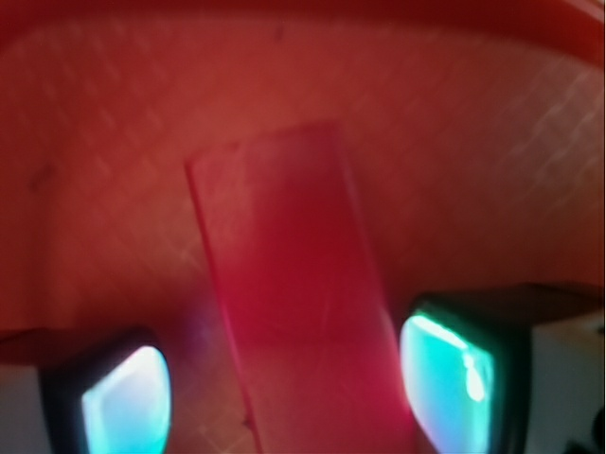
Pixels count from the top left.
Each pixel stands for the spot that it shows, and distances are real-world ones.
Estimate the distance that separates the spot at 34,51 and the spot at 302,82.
68 mm
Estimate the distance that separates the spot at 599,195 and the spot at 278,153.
81 mm
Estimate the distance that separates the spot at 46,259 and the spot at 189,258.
36 mm
